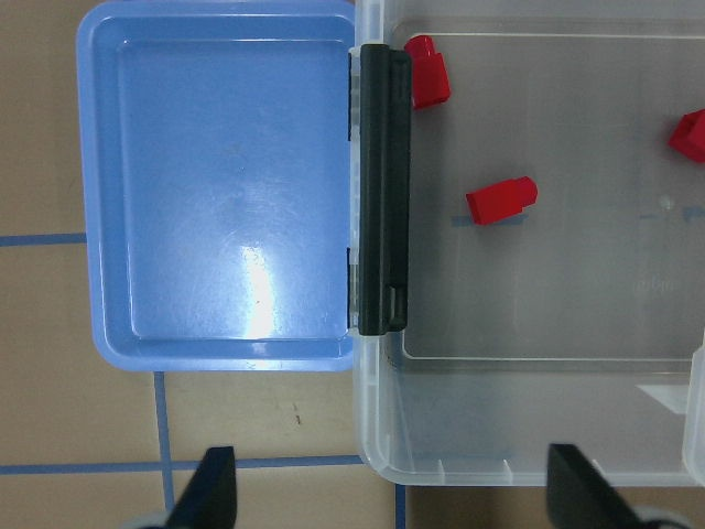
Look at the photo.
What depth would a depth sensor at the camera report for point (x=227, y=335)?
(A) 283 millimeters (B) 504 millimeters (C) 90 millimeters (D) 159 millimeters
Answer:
(B) 504 millimeters
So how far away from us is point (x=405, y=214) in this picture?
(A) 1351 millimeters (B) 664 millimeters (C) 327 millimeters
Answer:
(C) 327 millimeters
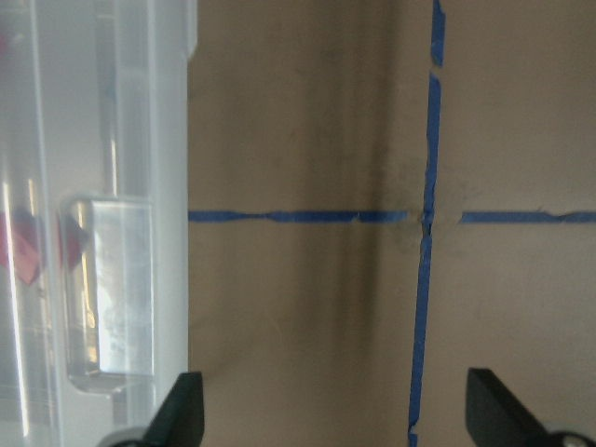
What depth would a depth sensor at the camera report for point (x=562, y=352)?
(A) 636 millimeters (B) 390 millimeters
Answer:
(B) 390 millimeters
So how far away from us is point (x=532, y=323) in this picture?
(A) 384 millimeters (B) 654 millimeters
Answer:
(A) 384 millimeters
